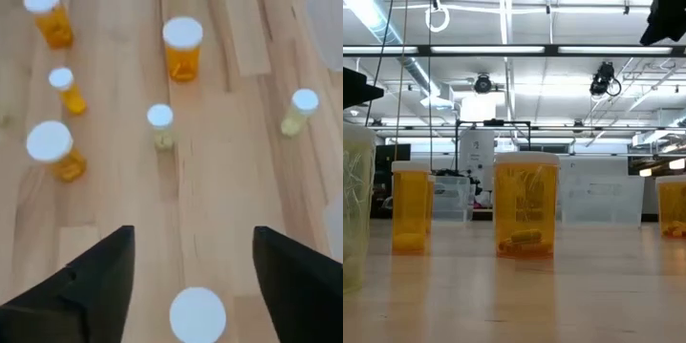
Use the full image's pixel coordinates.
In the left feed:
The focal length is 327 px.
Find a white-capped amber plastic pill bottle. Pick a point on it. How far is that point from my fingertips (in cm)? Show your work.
Where the fingertips would meet: pixel (199, 239), depth ≈ 10.9 cm
White-capped amber plastic pill bottle: pixel (198, 315), depth ≈ 26.0 cm
Ahead = object depth - fingertip depth = 26.0 - 10.9 = 15.1 cm
Right of the fingertips ≈ 1.4 cm
Down from the fingertips ≈ 8.7 cm
Straight-line distance = √(ahead² + right² + down²) = √(15.1² + 1.4² + 8.7²) = 17.5 cm
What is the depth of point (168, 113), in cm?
33.3
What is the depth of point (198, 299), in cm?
26.5
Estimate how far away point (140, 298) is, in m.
0.33
